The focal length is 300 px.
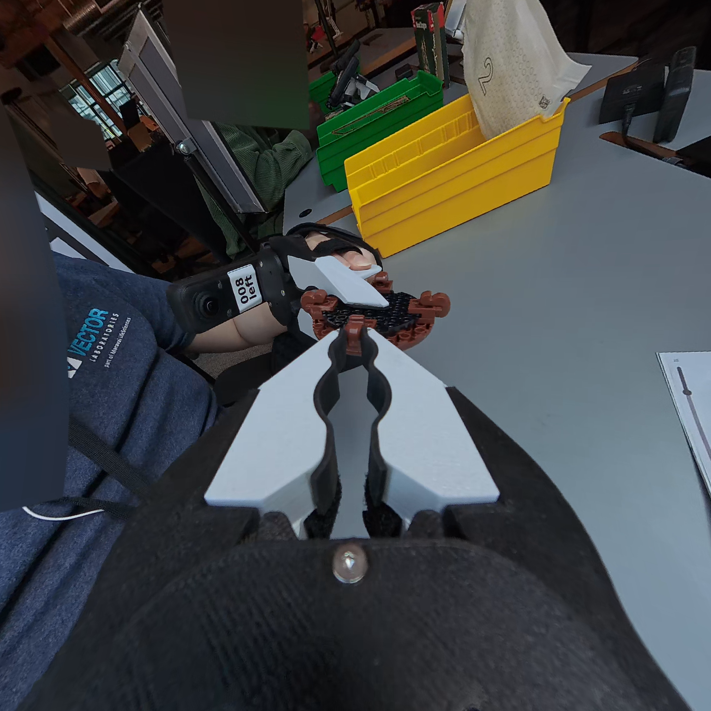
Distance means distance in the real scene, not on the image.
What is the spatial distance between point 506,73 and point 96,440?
2.006 feet

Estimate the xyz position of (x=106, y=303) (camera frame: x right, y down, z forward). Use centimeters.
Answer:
(-27.3, -5.7, 32.8)

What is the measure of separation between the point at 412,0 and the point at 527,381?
5.878 m

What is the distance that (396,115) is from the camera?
60.4 centimetres

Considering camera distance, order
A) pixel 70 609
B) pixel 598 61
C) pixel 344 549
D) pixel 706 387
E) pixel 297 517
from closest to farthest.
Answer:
pixel 344 549, pixel 297 517, pixel 70 609, pixel 706 387, pixel 598 61

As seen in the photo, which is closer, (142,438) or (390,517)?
(390,517)

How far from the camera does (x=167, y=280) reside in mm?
2728

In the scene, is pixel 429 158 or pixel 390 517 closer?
pixel 390 517

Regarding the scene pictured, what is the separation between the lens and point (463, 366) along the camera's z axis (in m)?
0.319

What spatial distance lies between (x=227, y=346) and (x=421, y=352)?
0.312 meters

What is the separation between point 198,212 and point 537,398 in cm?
131.7

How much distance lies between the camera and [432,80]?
0.632 meters

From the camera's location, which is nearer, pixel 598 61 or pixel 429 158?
pixel 429 158

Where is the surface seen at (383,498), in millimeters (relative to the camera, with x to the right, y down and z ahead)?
(7, 36, 75)

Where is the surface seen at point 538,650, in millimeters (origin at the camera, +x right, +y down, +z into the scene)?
(25, 41, 41)

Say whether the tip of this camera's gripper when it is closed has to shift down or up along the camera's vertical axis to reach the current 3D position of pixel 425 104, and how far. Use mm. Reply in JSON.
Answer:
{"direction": "up", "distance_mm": 491}

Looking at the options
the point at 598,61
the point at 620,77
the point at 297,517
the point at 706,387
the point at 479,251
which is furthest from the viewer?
the point at 598,61

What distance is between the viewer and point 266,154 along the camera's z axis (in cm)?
84.9

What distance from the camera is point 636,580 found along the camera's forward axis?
18.4 cm

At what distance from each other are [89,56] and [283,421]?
762.0 cm

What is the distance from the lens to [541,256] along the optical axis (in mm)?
366

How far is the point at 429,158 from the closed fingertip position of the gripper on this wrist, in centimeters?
55.7

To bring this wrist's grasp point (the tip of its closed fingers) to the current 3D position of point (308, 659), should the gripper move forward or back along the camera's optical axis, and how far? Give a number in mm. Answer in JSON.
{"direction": "back", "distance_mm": 113}

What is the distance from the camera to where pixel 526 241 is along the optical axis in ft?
1.281

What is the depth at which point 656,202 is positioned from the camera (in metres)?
0.344

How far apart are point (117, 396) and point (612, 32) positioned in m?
3.889

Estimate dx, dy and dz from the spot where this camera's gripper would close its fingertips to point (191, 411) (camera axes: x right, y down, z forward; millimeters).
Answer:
(-190, 79, 195)
